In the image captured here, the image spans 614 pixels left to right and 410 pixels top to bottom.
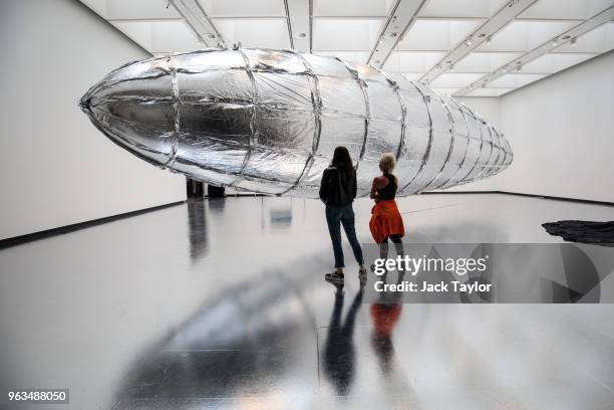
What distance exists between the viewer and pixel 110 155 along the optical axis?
30.7 ft

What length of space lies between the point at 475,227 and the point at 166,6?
8.27 metres

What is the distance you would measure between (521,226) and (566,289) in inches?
179

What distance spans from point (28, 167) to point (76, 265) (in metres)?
3.25

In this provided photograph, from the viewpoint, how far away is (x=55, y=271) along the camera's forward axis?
4.43 m

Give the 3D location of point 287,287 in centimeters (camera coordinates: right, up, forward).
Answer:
(-21, -89, 379)

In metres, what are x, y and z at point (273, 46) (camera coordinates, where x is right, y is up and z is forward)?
(-0.94, 4.44, 9.93)

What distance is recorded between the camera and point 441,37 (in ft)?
32.8

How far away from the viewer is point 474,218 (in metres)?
9.00

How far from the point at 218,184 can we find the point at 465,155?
3.86 meters

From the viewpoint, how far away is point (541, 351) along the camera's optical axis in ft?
7.82

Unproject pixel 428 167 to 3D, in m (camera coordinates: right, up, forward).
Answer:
(1.68, 0.52, 4.89)

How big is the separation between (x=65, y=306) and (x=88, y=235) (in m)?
4.33

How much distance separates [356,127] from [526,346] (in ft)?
7.98

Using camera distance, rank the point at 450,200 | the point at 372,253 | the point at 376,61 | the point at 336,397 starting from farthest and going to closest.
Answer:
the point at 450,200, the point at 376,61, the point at 372,253, the point at 336,397

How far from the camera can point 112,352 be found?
2.43m

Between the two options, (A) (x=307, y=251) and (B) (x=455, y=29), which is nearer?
(A) (x=307, y=251)

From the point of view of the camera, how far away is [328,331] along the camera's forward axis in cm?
272

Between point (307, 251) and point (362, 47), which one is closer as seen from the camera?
point (307, 251)

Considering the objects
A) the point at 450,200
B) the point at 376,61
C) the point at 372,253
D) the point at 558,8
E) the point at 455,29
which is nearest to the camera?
the point at 372,253

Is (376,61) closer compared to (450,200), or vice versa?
(376,61)

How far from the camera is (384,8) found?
800cm

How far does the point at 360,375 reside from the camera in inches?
84.0
